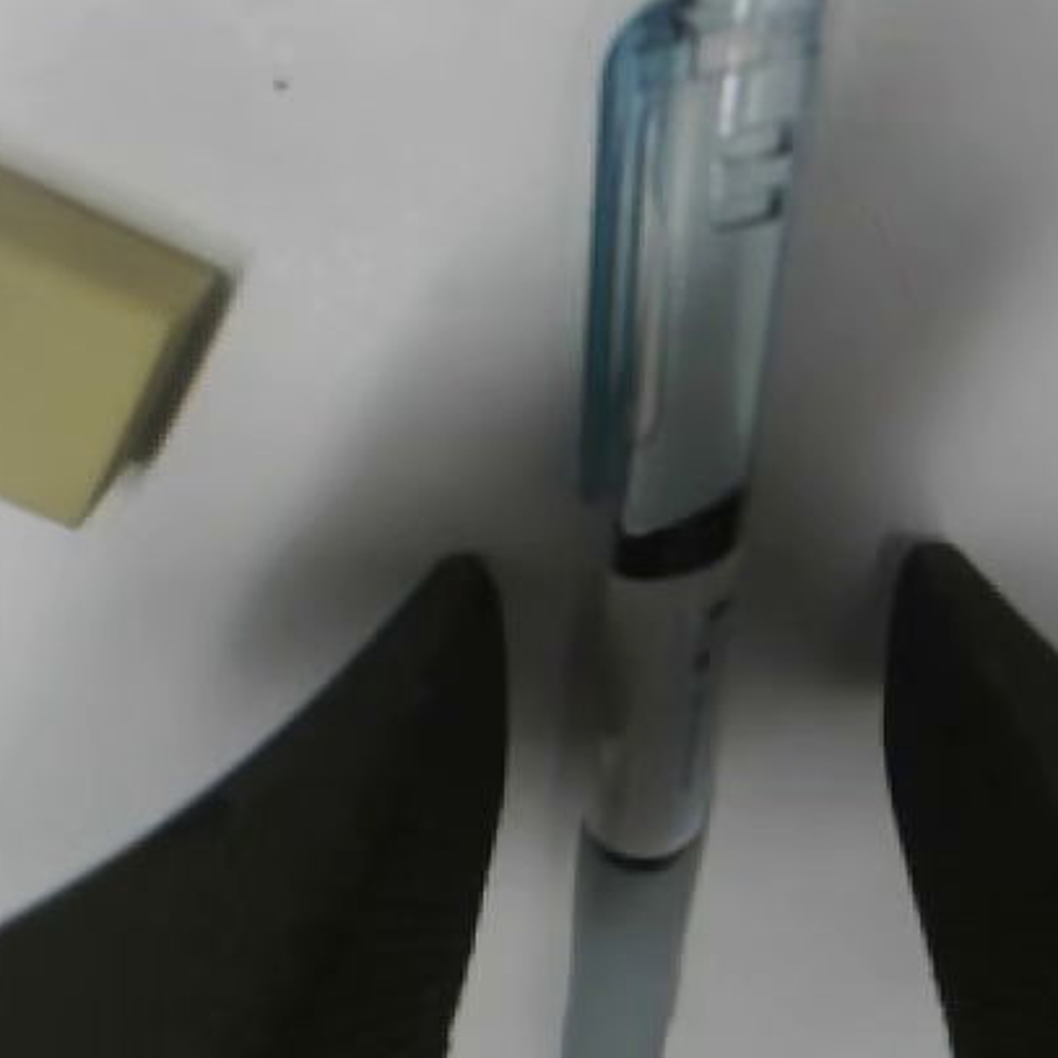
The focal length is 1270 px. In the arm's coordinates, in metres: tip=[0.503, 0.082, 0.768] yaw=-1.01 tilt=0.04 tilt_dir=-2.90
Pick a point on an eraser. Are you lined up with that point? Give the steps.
Eraser: at (22, 357)
Where the gripper would land: (703, 654)
Offset right in the image: about -0.048 m
Offset up in the image: about 0.038 m
Image right, in the arm's axes = (cos(yaw), sin(yaw)) = (cos(-1.01), sin(-1.01)) = (0.532, -0.847)
Image up, in the arm's axes = (-sin(yaw), cos(yaw)) = (0.847, 0.532)
Move = offset right * image right + offset up * image up = -0.048 * (0.532, -0.847) + 0.038 * (0.847, 0.532) = (0.007, 0.061) m
New position = tip + move = (0.503, 0.082) + (0.007, 0.061) = (0.510, 0.143) m
Distance to move = sqrt(0.007^2 + 0.061^2) = 0.061 m
Lined up (within 0.02 m)? 0.061 >= 0.02, so no
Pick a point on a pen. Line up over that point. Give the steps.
Pen: at (687, 438)
Where the gripper would land: (703, 654)
Offset right in the image: about -0.002 m
Offset up in the image: about 0.031 m
Image right, in the arm's axes = (cos(yaw), sin(yaw)) = (cos(-1.01), sin(-1.01)) = (0.532, -0.847)
Image up, in the arm's axes = (-sin(yaw), cos(yaw)) = (0.847, 0.532)
Move = offset right * image right + offset up * image up = -0.002 * (0.532, -0.847) + 0.031 * (0.847, 0.532) = (0.025, 0.018) m
New position = tip + move = (0.503, 0.082) + (0.025, 0.018) = (0.528, 0.100) m
Distance to move = sqrt(0.025^2 + 0.018^2) = 0.031 m
Already lined up (within 0.02 m)? 0.031 >= 0.02, so no
